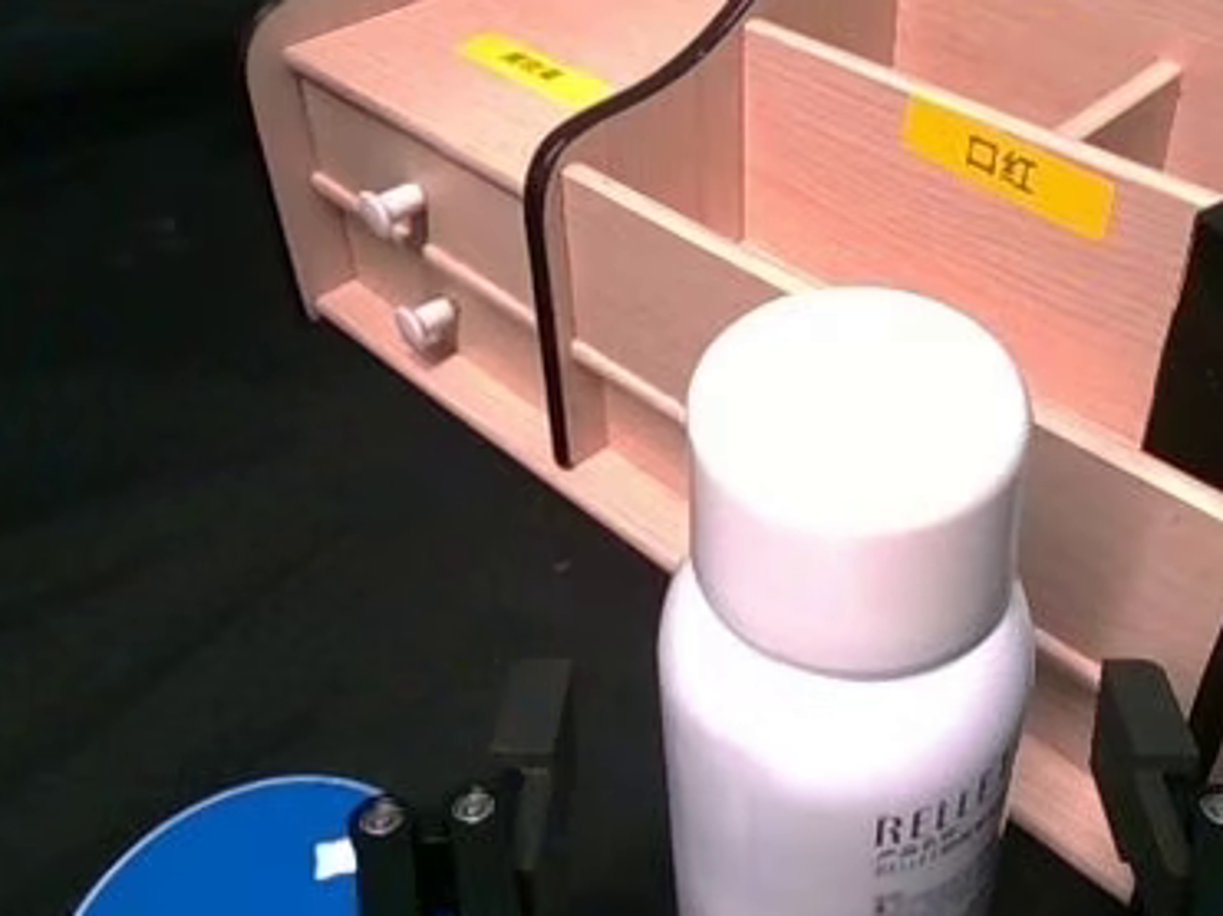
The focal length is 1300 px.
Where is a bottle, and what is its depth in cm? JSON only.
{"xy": [845, 627], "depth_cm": 12.0}
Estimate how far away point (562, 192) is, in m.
0.278
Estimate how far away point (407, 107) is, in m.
0.312
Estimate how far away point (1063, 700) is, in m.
0.240
